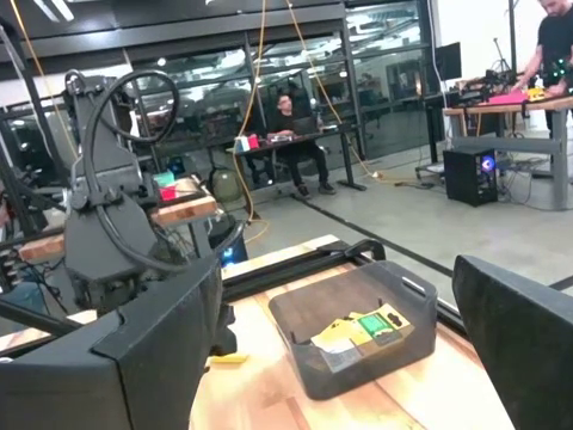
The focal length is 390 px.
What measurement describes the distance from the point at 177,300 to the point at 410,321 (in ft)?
1.437

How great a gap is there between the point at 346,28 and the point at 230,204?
8.295ft

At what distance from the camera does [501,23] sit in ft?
12.591

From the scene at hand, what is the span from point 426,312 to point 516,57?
415.6cm

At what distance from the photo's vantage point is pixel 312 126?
4.159 metres

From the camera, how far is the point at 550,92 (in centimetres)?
253.0

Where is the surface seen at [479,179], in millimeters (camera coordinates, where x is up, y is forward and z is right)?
(287, 3053, 1572)

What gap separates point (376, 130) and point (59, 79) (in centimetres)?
360.9

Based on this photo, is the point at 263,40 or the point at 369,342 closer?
the point at 369,342

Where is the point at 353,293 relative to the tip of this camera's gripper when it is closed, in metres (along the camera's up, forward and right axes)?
(-0.099, 0.464, 0.084)

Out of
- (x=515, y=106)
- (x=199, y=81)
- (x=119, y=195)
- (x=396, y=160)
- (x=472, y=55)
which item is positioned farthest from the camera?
(x=396, y=160)

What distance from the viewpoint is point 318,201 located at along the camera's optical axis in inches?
170.30

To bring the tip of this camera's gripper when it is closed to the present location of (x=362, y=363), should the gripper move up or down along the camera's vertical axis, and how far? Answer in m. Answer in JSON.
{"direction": "down", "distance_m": 0.155}

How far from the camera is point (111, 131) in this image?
16.60 inches

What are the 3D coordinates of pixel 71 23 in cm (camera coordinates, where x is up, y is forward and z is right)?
(188.8, 388.3, -211.5)

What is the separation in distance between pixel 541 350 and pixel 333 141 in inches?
193.47

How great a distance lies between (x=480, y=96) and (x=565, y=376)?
356.0 cm

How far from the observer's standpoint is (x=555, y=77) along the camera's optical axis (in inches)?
101.64

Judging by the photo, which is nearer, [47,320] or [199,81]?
[47,320]

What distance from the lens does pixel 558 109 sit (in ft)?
7.574

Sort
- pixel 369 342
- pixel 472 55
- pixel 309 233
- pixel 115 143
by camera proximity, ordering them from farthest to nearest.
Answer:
pixel 472 55 > pixel 309 233 > pixel 369 342 > pixel 115 143

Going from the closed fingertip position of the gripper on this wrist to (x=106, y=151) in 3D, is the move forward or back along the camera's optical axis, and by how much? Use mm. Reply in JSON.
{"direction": "forward", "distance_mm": 290}

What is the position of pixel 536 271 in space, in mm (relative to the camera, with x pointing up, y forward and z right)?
(-306, 2003, 1351)

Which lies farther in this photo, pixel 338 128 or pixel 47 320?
pixel 338 128

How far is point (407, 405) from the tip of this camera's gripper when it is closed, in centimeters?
37.2

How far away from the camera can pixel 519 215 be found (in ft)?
9.027

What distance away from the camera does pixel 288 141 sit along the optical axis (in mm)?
3949
